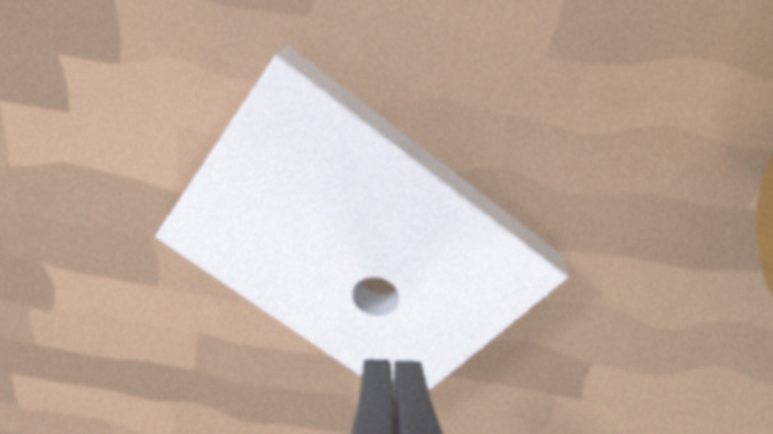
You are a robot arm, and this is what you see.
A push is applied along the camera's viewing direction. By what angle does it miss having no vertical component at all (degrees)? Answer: 60 degrees.
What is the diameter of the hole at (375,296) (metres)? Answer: 0.012 m.
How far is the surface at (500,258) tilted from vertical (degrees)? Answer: 90 degrees.
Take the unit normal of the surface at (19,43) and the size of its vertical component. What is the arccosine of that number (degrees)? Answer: 0 degrees.
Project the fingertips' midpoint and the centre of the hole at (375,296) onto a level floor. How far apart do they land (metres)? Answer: 0.007 m.
